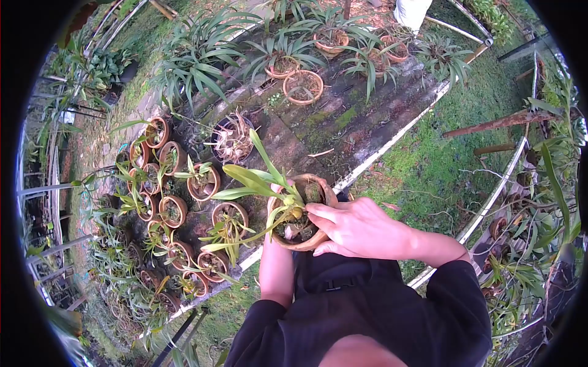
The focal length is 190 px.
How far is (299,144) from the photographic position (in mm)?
723

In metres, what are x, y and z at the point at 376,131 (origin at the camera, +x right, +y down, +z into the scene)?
(0.296, -0.236, 0.720)

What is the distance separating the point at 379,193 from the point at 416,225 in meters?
0.467

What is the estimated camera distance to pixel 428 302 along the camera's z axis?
8.21 inches

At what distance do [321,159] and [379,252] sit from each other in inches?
20.66

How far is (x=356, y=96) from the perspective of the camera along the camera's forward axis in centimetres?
72.0

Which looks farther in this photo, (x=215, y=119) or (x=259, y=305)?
(x=215, y=119)

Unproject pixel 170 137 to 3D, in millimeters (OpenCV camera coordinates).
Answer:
(-644, -244, 714)

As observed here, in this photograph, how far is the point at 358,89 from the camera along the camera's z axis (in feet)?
2.313

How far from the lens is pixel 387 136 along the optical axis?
70.7cm

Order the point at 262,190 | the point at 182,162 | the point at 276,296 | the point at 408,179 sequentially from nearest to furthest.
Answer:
the point at 262,190, the point at 276,296, the point at 182,162, the point at 408,179

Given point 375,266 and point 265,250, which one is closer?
point 375,266

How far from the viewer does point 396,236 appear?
0.240 meters

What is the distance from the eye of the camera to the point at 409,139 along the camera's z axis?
4.266 feet

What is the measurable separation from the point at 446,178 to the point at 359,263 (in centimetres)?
150.8

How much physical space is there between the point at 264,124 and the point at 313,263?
0.563m

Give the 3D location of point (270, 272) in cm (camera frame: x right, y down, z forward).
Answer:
(-7.9, 19.4, 39.9)

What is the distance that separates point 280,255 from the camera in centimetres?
41.9

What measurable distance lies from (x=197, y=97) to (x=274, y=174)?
2.379 ft

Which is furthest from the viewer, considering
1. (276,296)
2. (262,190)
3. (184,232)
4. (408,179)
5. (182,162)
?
(408,179)

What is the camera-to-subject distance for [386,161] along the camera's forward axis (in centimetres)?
133.6

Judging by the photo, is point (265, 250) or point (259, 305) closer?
point (259, 305)

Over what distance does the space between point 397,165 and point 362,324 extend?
53.12 inches
